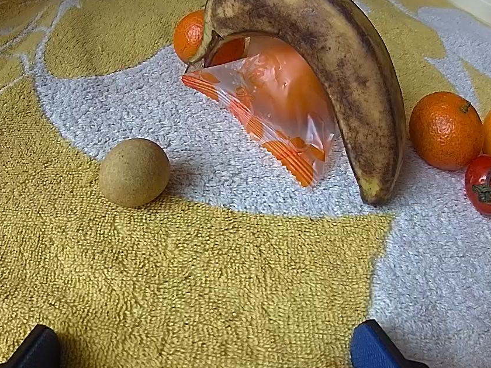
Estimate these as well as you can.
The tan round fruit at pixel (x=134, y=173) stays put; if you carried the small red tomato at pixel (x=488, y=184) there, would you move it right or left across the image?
Left.
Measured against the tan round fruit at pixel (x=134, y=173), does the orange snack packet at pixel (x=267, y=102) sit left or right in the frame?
Right.
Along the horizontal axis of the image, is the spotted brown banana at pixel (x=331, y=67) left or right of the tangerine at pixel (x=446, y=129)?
Left.
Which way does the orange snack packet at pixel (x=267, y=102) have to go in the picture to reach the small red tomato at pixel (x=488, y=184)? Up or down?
Down.
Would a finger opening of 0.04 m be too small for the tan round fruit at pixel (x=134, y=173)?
No.
